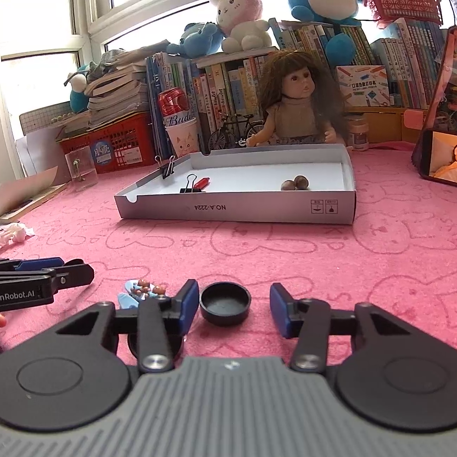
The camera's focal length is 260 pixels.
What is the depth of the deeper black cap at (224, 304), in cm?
16.2
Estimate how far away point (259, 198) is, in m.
0.261
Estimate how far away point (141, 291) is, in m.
0.182
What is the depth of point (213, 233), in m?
0.269
